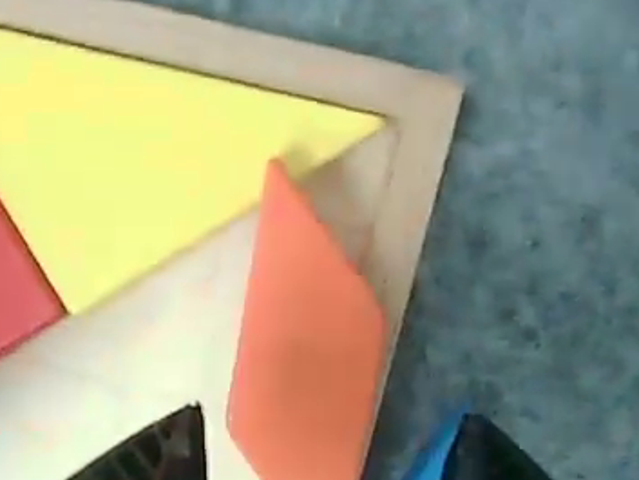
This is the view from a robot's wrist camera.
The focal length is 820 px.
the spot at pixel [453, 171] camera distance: 16.0 centimeters
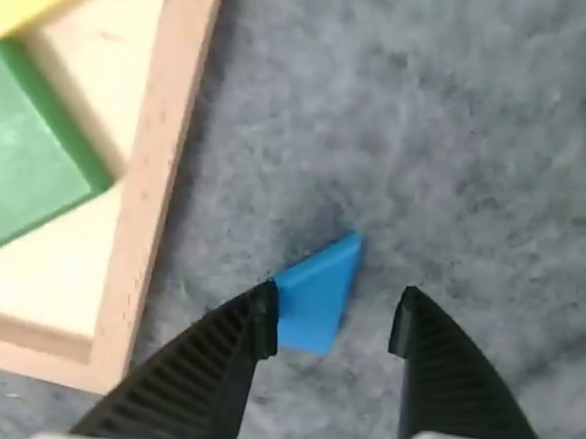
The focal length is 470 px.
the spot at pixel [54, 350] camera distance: 12.3 centimeters
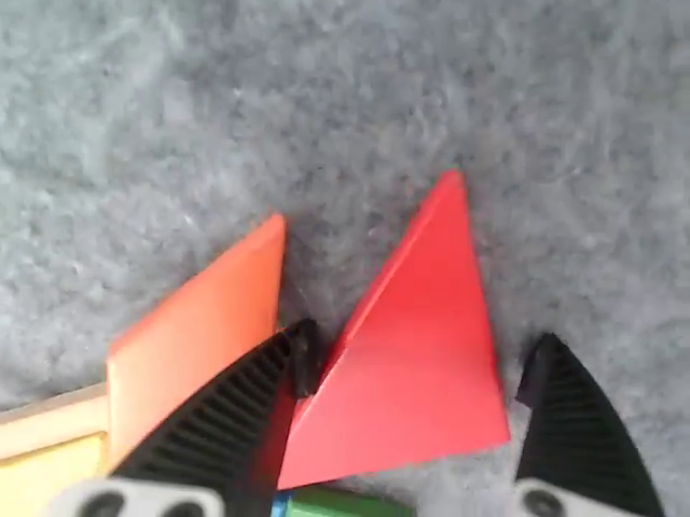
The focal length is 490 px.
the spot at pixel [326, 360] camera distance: 11.8 centimeters
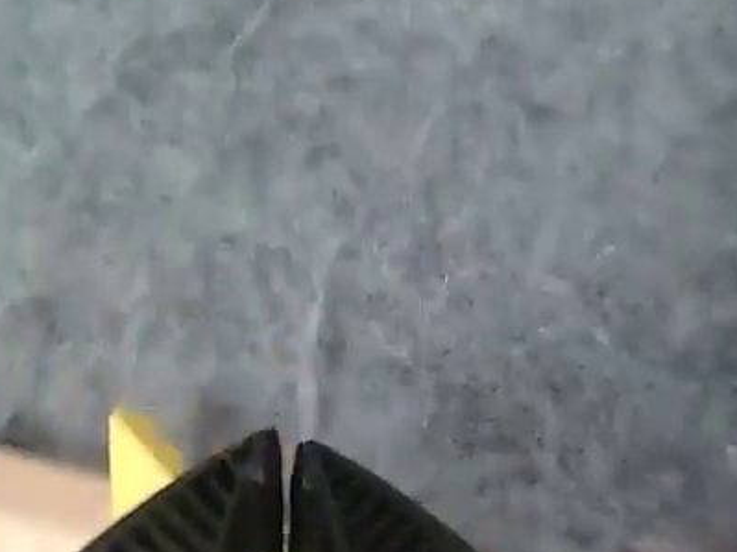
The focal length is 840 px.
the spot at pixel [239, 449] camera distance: 11.6 centimeters
